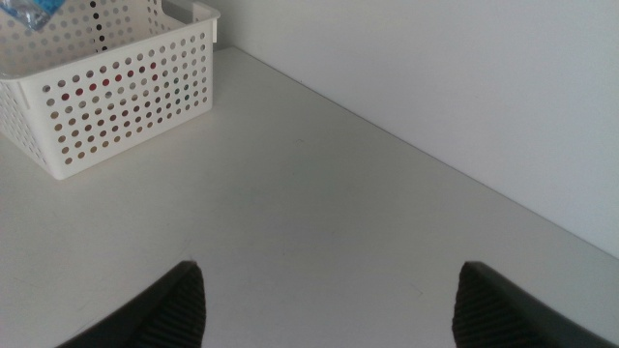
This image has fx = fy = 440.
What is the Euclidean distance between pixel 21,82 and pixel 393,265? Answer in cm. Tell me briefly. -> Best guess: 41.5 centimeters.
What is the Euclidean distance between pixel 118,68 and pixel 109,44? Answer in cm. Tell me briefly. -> Best guess: 20.3 centimeters.
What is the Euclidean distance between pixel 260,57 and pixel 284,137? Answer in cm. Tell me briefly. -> Best guess: 22.8 centimeters.
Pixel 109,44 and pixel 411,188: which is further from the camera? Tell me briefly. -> Pixel 109,44.
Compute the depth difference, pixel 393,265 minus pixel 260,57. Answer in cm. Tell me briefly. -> Roughly -32.3 centimeters.
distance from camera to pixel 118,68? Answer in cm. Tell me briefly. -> Looks like 50.0 centimeters.
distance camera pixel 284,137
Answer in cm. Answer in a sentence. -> Its depth is about 63.6 centimeters.
